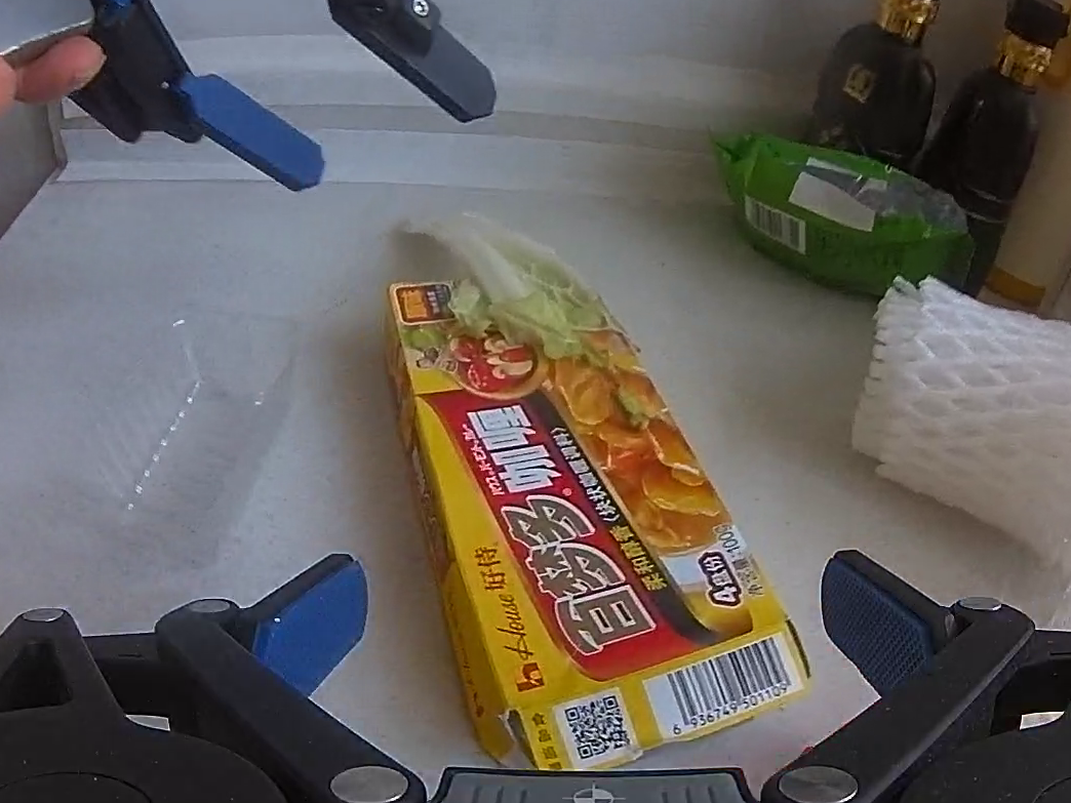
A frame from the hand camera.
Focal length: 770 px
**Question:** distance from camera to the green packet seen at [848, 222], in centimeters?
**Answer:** Estimated at 28.4 cm.

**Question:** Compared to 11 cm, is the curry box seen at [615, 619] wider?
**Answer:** no

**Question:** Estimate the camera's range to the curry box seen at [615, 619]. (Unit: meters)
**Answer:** I'd estimate 0.174 m.

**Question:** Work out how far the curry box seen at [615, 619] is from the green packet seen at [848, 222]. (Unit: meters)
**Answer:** It comes to 0.186 m.

